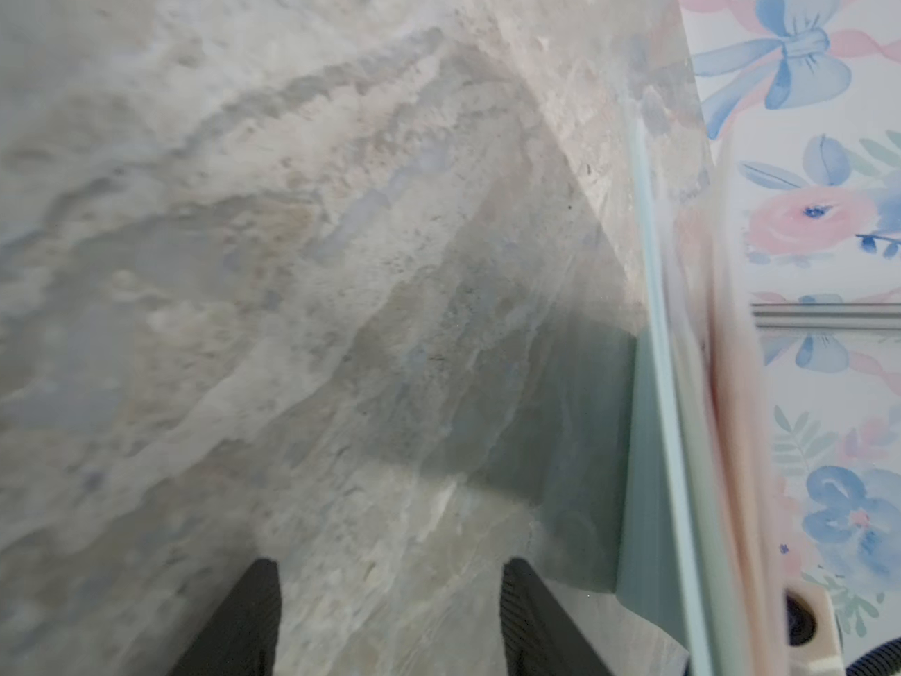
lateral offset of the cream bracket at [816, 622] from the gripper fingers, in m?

right 0.181m

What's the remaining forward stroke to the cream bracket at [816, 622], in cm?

5.8cm

